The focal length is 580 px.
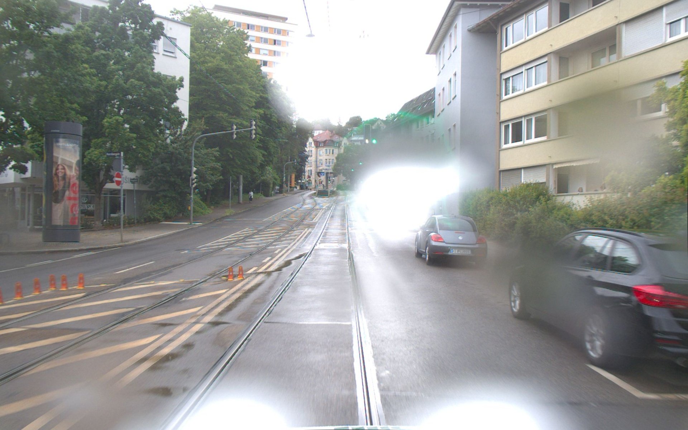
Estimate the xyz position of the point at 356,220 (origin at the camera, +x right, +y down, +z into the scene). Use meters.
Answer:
(0.49, 0.59, 41.66)

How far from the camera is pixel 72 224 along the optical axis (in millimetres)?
24300

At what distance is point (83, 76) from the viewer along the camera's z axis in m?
26.4

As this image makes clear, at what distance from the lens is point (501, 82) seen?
34451mm

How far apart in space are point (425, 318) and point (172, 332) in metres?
3.57

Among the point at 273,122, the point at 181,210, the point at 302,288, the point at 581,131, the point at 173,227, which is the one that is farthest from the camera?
the point at 273,122

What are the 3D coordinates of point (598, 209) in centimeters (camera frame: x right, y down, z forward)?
(673, -4, 1565)

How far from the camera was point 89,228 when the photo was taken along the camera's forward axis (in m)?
35.7

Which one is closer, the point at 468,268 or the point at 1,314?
the point at 1,314

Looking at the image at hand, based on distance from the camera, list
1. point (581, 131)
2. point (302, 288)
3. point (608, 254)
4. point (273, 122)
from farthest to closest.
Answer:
point (273, 122) → point (581, 131) → point (302, 288) → point (608, 254)

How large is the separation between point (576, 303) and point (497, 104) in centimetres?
2910

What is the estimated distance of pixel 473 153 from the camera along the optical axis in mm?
36801

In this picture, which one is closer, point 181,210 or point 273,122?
point 181,210

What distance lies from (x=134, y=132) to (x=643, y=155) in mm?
30264

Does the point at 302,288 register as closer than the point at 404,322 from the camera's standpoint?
No

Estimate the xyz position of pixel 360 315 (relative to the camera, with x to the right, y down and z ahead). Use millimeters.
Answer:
(159, 1498, 8708)

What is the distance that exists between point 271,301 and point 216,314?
142 centimetres

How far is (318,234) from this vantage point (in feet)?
97.7

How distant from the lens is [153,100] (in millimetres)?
32508

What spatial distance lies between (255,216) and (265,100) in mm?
23434

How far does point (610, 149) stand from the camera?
26.1 meters

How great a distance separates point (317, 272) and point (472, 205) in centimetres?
1840

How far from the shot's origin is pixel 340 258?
1845 centimetres
